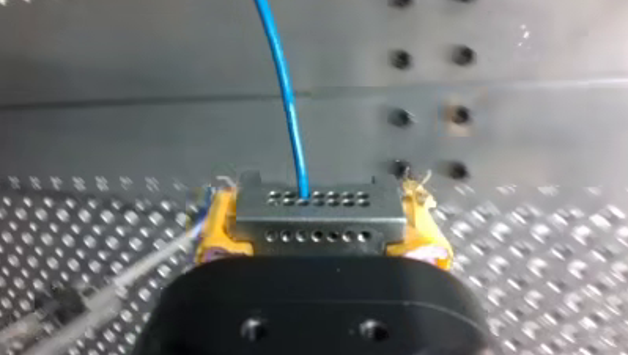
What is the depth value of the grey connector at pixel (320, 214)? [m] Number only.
0.117
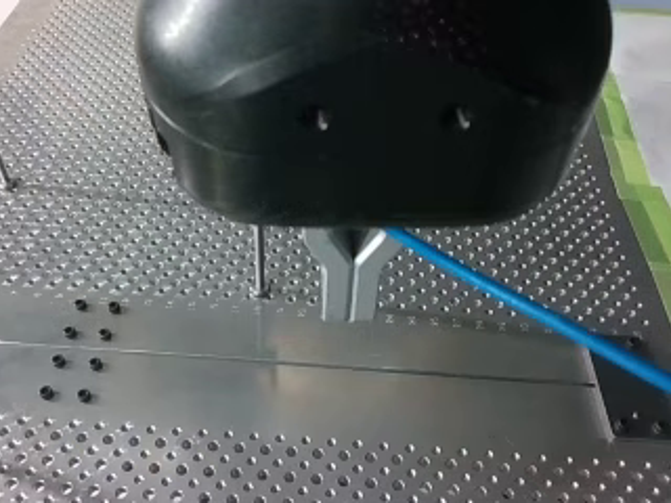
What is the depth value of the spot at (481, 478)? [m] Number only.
0.479
